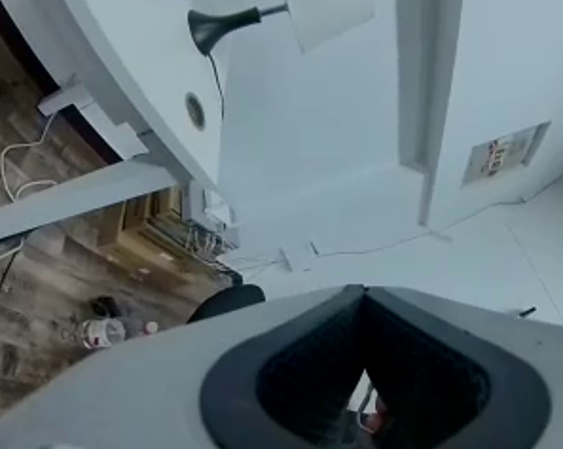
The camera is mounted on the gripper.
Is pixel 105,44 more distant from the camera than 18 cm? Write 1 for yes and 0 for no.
1
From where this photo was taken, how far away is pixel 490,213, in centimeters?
Approximately 182.8 cm
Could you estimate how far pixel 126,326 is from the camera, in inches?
Approximately 37.4 in
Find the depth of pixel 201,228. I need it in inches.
Approximately 48.3 in
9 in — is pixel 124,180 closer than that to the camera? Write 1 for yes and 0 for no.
0
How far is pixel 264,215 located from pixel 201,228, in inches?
Approximately 18.3 in
